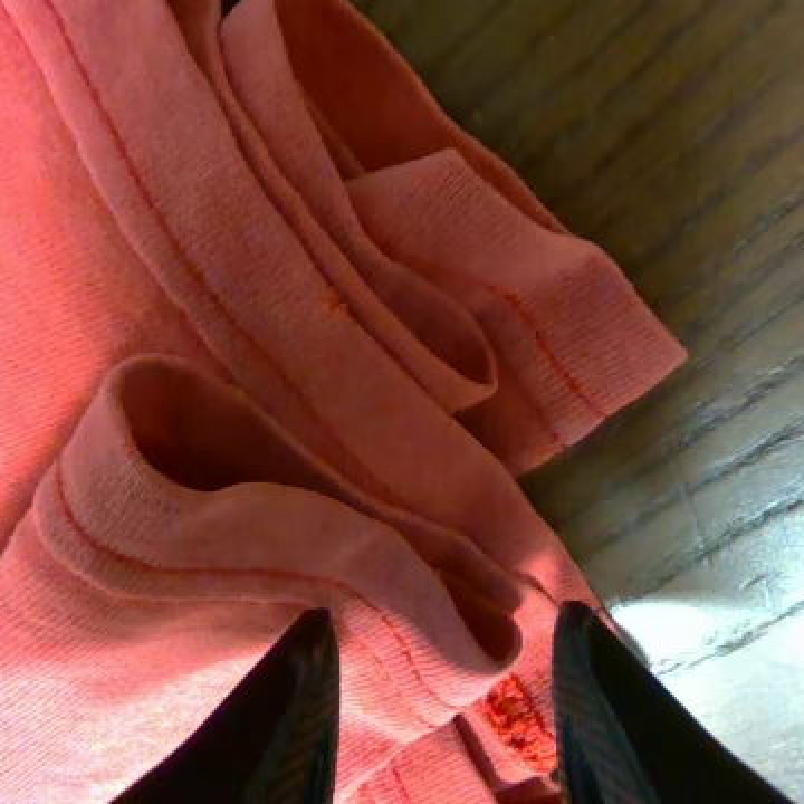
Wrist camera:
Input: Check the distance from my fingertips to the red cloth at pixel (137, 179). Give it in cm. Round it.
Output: 7 cm
